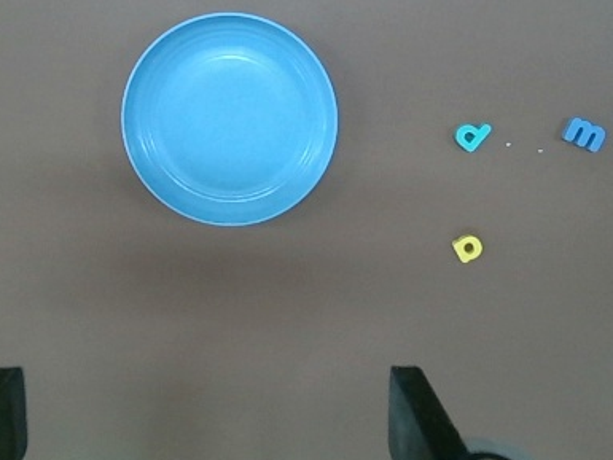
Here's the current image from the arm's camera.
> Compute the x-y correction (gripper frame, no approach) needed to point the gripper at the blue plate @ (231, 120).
Left: 0.6 cm, up: 5.1 cm.
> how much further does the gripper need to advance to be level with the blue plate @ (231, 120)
Roughly 42.4 cm.
